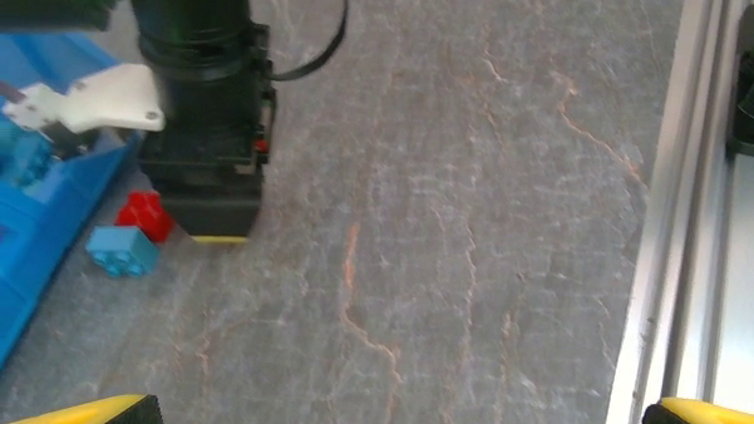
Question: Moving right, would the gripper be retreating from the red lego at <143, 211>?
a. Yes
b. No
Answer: a

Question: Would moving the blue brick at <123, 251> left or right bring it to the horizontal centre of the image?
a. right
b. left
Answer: a

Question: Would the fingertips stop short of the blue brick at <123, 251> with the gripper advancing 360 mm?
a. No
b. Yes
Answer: a

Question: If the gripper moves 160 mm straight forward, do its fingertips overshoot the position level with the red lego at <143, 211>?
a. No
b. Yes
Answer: a

